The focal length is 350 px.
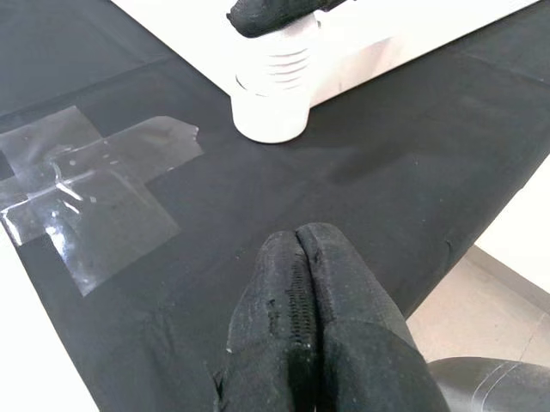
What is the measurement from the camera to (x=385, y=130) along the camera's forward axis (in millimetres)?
310

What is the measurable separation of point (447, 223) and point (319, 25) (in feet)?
0.530

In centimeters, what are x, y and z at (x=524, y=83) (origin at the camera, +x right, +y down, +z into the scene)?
(26.9, -13.4, 38.2)

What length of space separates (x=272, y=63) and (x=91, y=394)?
7.92 inches

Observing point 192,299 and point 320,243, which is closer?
point 320,243

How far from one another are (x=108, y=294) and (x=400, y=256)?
0.598 feet

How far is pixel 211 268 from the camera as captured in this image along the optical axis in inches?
8.61

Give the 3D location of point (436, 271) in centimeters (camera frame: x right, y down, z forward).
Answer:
(10.4, 4.3, 23.0)

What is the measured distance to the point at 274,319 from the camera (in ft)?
0.201

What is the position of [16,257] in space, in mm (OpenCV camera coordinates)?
(-160, 31, 214)

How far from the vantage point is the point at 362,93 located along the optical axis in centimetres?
33.8

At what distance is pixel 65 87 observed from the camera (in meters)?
0.316

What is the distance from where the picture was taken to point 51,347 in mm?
185

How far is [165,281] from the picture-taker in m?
0.211

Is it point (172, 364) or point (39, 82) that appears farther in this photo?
point (39, 82)

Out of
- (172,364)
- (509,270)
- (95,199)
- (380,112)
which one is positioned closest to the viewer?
(172,364)

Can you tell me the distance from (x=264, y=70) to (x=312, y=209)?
3.86 inches

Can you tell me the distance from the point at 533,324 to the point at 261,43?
1.002 meters

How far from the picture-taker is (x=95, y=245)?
0.222 meters

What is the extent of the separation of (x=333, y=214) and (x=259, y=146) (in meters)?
0.083

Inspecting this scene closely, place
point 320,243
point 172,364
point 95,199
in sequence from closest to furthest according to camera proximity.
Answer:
point 320,243, point 172,364, point 95,199

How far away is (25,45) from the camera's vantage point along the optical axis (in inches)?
13.92
